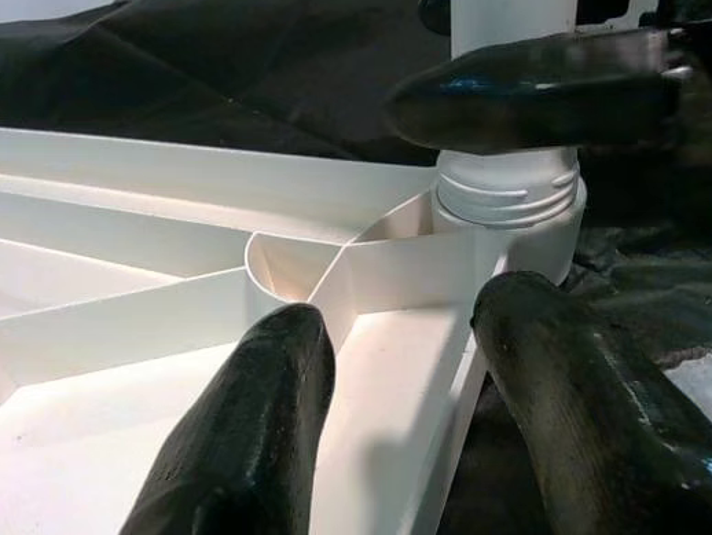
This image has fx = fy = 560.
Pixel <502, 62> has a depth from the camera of 13.5 centimeters.
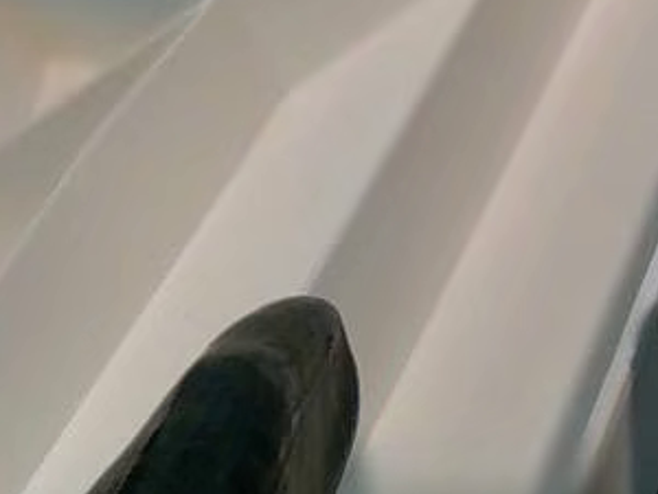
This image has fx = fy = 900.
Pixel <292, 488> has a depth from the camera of 7.5 centimeters.
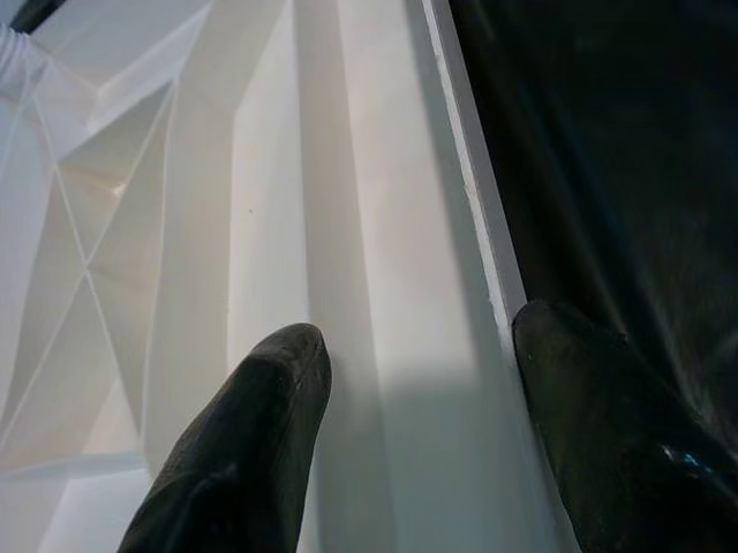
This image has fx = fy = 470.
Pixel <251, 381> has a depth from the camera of 7.2 centimeters.
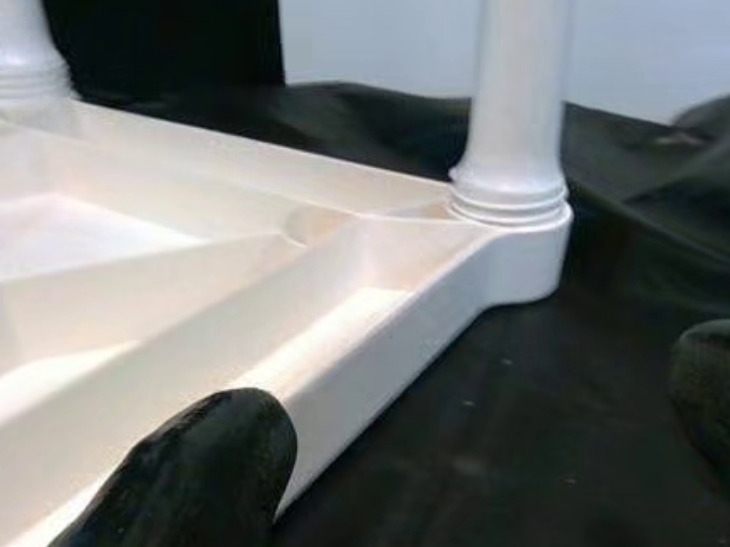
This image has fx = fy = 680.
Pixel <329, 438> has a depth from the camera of 19.5 centimeters.
